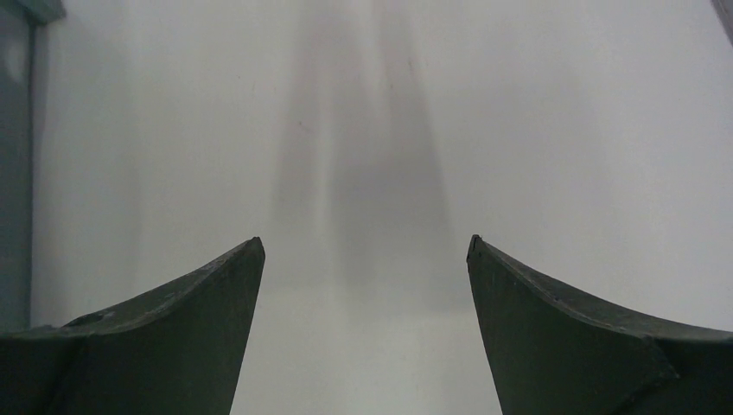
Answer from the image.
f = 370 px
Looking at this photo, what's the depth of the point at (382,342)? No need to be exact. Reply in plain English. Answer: The point at (382,342) is at a depth of 20 centimeters.
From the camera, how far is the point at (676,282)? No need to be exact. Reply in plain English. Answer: The point at (676,282) is at a depth of 20 centimeters.
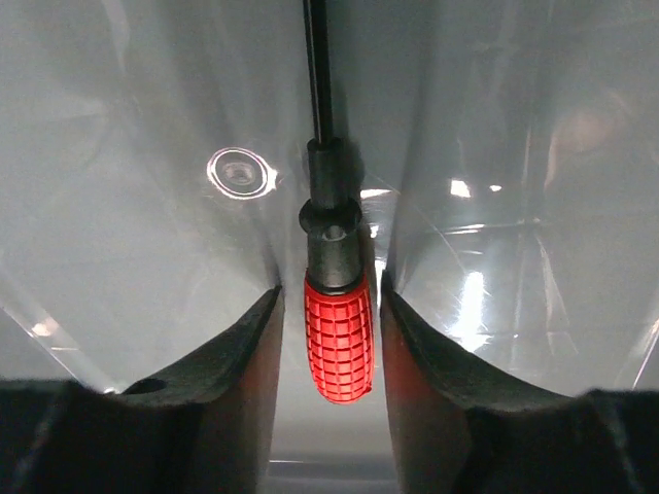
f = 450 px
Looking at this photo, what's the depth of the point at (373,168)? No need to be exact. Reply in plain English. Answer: The point at (373,168) is at a depth of 12 centimeters.
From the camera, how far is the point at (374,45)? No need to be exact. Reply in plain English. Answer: The point at (374,45) is at a depth of 9 centimeters.
